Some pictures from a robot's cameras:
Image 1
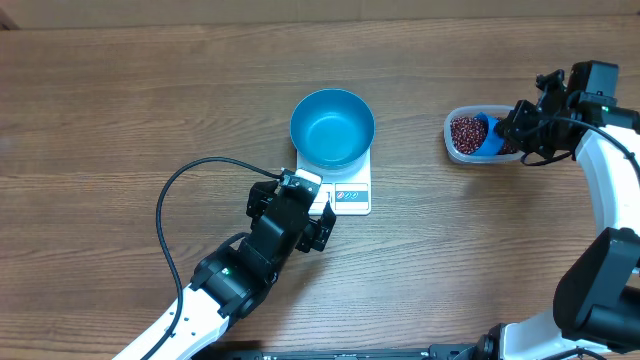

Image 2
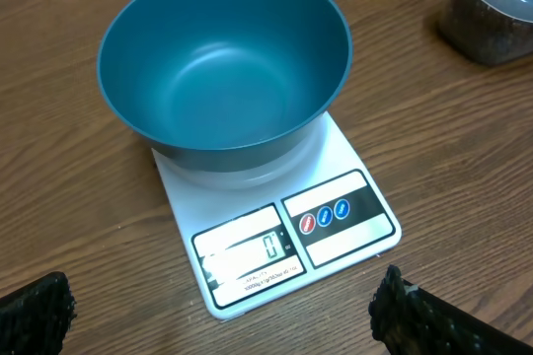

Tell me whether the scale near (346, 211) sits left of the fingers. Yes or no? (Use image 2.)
no
